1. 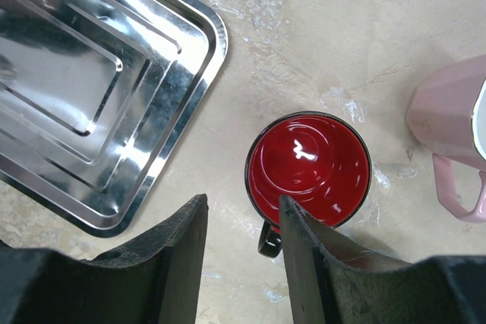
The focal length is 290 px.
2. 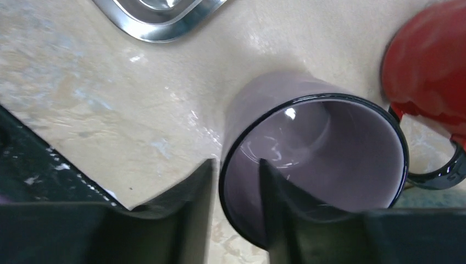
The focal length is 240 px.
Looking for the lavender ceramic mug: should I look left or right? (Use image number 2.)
right

